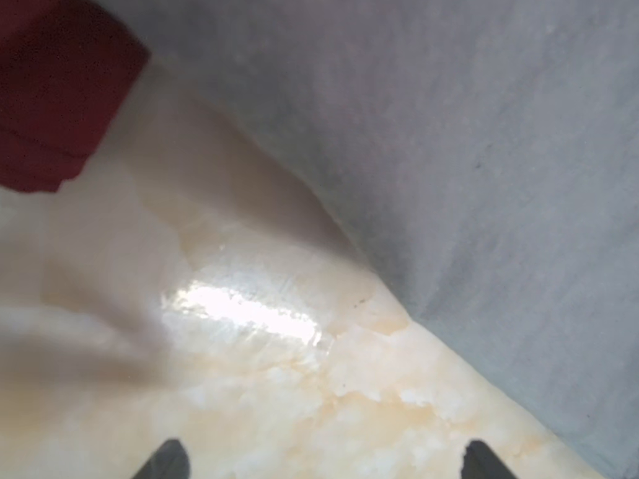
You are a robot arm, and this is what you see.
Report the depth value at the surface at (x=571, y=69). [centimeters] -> 9.9cm or so.
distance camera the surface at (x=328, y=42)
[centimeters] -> That's 7.8cm.
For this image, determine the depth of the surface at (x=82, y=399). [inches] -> 4.0in, roughly.
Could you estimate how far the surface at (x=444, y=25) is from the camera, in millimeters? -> Around 82mm.
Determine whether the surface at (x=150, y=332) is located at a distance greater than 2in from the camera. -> Yes
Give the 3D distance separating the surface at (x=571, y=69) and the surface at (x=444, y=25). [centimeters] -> About 3.9cm.
